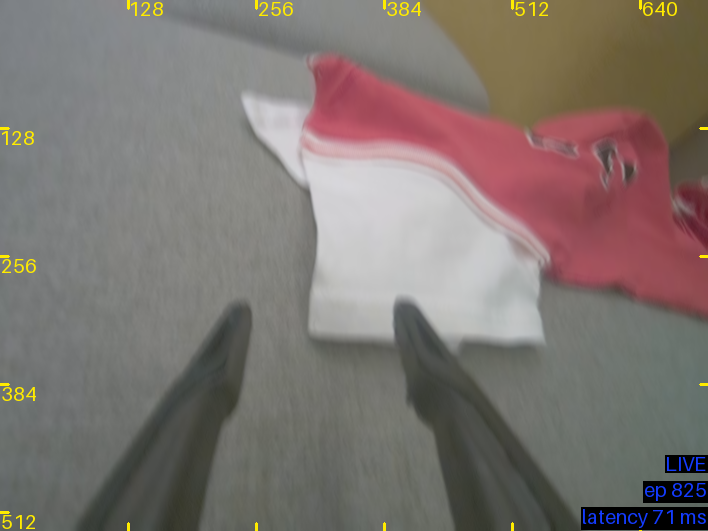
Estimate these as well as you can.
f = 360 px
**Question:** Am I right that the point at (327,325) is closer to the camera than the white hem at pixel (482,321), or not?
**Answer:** yes

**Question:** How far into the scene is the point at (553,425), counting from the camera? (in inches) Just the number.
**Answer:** 6.5

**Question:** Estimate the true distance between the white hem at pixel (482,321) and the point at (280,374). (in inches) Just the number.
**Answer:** 3.6

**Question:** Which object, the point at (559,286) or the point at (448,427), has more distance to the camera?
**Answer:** point at (559,286)

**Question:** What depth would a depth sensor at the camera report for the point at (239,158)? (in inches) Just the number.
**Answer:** 7.2

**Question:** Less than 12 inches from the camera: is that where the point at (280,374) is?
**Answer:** yes

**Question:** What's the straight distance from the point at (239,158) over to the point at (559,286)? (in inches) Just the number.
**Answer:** 7.9

